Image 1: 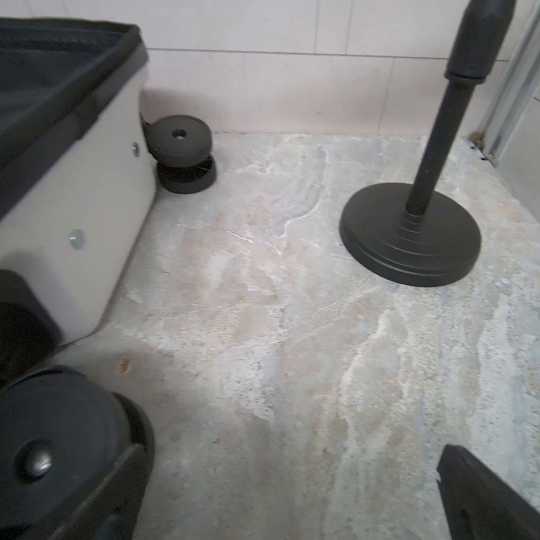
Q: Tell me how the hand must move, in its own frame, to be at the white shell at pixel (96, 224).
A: left 12.6 cm; up 3.4 cm; forward 12.3 cm
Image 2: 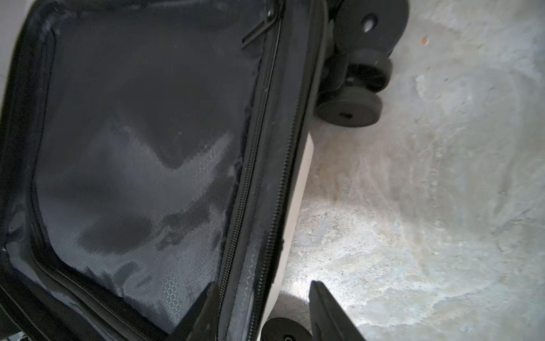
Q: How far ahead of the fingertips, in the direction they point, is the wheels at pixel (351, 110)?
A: about 11.5 cm
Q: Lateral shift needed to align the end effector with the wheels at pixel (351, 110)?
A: right 7.5 cm
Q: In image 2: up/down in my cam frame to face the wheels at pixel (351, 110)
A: up
